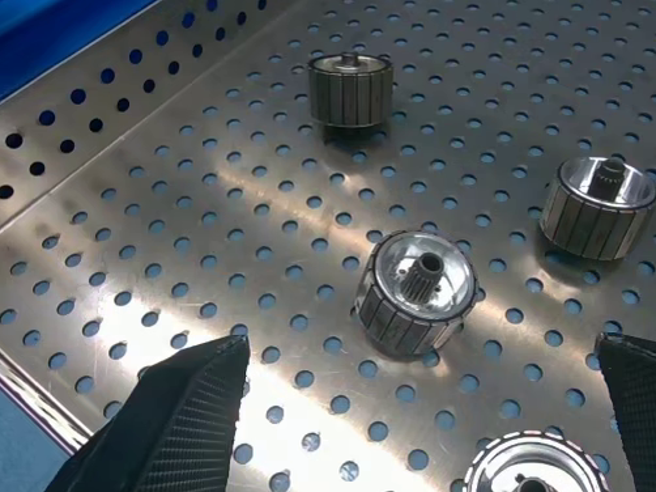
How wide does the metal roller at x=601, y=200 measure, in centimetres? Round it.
4 cm
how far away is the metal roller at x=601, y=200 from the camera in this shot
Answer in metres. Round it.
0.19 m
